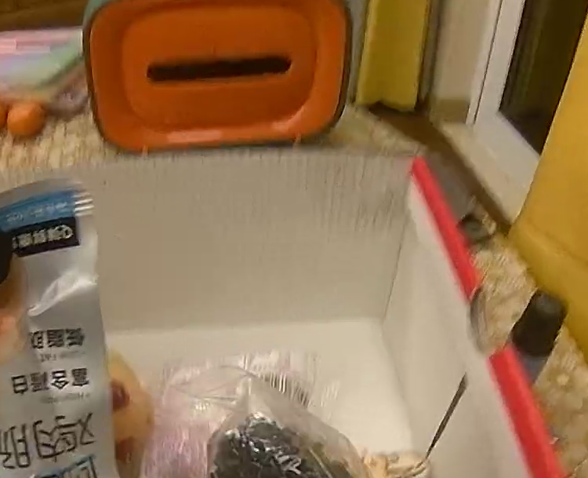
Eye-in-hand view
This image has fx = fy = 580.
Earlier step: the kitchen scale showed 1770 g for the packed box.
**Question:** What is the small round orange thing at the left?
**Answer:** An orange fruit, like a mandarin.

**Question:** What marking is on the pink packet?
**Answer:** A barcode.

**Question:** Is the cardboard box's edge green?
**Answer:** No, it's red.

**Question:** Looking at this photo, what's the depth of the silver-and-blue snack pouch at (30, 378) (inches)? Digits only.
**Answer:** 6.1

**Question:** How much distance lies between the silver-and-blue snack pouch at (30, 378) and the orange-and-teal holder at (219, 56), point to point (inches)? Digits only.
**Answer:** 11.7

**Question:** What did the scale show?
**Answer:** The scale showed 1770 g.

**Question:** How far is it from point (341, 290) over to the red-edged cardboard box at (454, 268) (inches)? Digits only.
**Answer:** 4.0

